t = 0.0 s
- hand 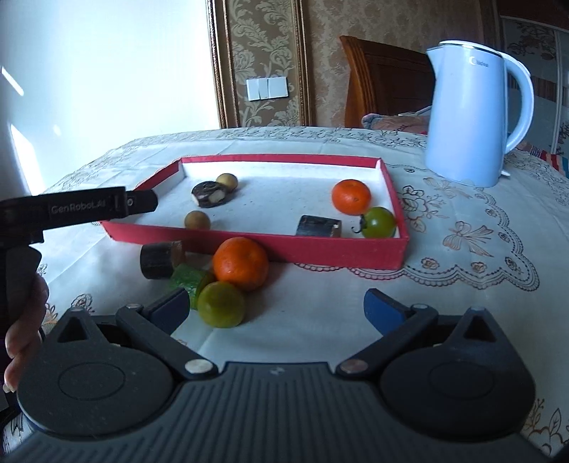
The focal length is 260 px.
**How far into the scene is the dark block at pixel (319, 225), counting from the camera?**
0.217 m

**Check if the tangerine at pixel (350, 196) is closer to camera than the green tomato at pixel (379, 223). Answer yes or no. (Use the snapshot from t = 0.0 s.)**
no

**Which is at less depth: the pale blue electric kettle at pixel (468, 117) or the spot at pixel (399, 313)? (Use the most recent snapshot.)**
the spot at pixel (399, 313)

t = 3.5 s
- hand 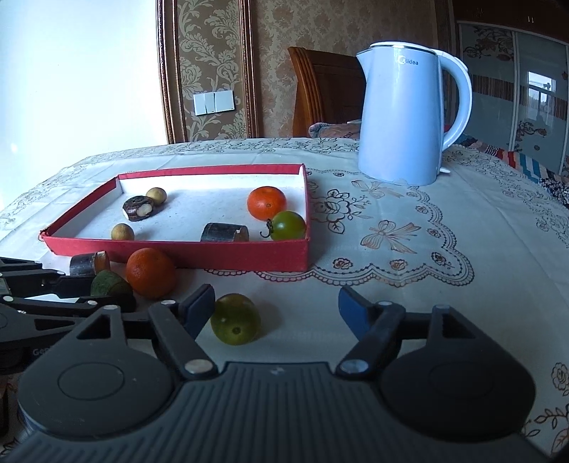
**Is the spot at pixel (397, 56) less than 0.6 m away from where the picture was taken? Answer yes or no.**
yes

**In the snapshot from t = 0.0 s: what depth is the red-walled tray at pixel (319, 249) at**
0.211 m

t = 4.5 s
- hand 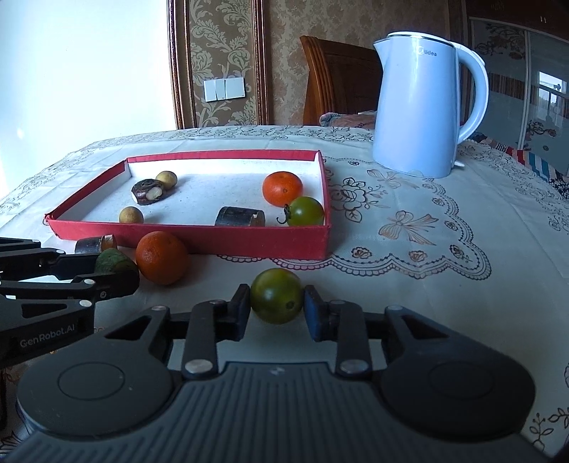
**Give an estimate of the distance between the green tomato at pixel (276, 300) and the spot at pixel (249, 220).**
0.097 m

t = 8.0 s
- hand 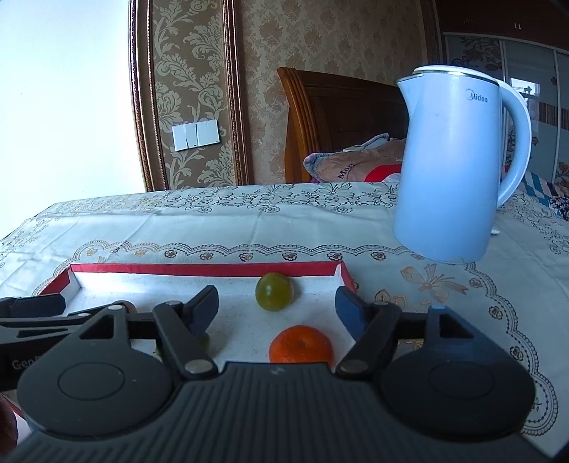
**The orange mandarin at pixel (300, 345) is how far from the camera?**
0.160 m

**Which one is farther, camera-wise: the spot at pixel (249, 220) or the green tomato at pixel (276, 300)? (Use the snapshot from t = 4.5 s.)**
the spot at pixel (249, 220)

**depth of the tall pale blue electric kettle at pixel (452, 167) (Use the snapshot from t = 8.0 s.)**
0.249 m

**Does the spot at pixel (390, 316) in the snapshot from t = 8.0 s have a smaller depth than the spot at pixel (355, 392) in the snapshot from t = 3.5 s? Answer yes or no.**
no

